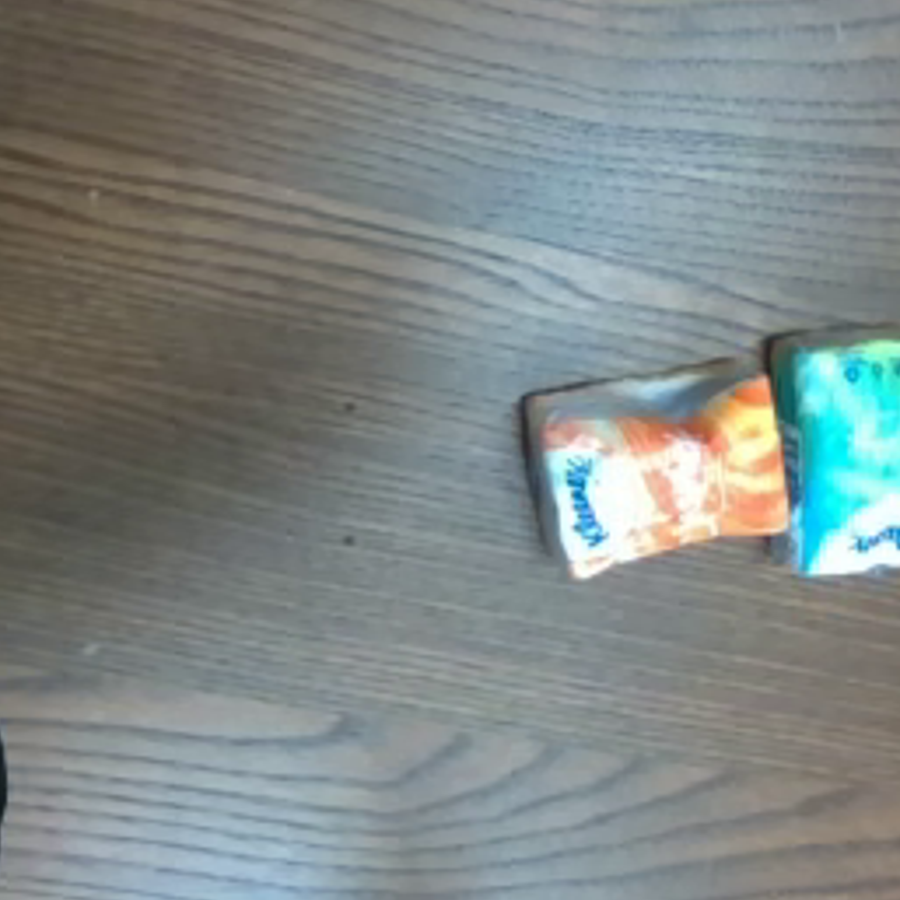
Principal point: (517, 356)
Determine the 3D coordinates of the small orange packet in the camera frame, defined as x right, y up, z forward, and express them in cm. (4.2, -2.7, 34.1)
